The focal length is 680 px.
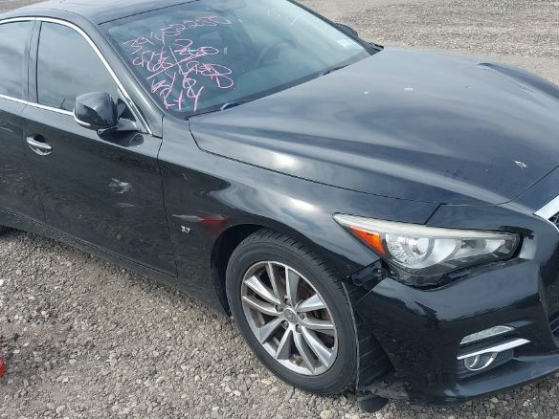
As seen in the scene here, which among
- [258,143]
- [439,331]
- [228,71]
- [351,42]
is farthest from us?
[351,42]

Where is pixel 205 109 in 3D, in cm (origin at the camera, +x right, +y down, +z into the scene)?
(-37, -51, 344)

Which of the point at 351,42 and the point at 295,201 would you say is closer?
the point at 295,201

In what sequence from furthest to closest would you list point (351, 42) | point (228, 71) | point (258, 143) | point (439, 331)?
point (351, 42)
point (228, 71)
point (258, 143)
point (439, 331)

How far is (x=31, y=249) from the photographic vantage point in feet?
17.0

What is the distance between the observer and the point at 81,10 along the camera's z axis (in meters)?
4.03

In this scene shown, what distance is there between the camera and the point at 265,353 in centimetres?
327

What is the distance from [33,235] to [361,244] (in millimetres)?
3557

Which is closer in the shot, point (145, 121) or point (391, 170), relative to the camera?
point (391, 170)

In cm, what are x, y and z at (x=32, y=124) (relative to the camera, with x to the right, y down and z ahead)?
(-147, -50, 405)

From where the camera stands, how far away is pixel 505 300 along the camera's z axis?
2518 millimetres

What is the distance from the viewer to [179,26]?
390 centimetres

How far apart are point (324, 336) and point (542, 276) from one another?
3.14 feet

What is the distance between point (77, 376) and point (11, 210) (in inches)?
62.1

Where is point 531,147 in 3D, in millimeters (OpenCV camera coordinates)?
(1102, -270, 2941)

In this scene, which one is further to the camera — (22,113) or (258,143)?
(22,113)

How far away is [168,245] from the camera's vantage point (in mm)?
3476

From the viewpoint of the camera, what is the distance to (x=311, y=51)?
13.5ft

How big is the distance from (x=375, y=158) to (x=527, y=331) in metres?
0.91

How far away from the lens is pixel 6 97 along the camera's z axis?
4344 mm

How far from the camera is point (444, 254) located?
255 cm

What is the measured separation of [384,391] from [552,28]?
9742 mm

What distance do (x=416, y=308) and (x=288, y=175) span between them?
0.78m
